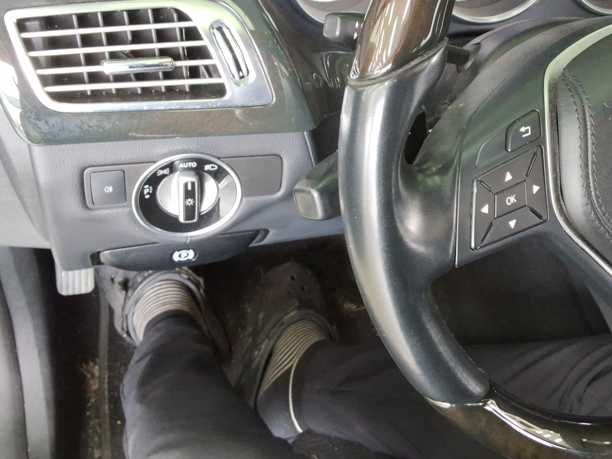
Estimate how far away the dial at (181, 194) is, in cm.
50.9
